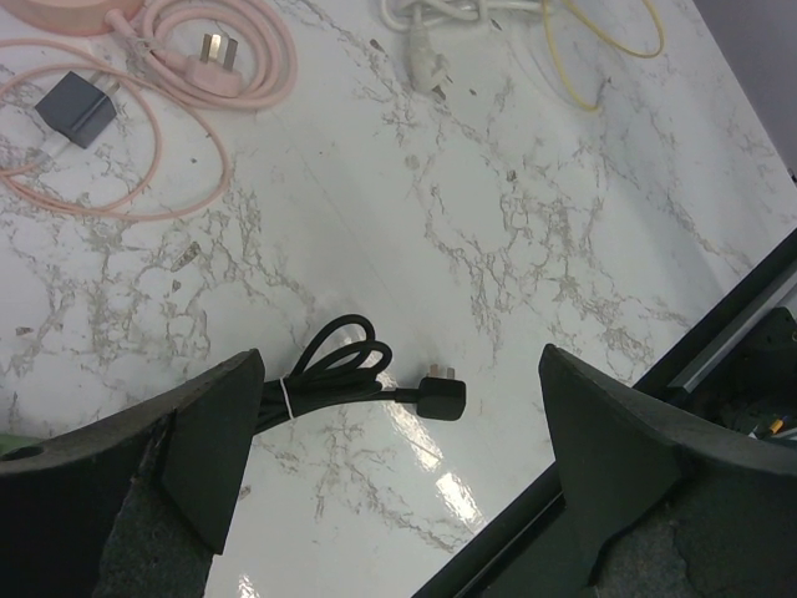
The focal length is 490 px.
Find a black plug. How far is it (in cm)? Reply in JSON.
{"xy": [76, 109], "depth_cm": 30.5}
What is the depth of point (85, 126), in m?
0.309
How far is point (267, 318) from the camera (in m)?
0.354
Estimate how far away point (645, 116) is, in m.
0.513
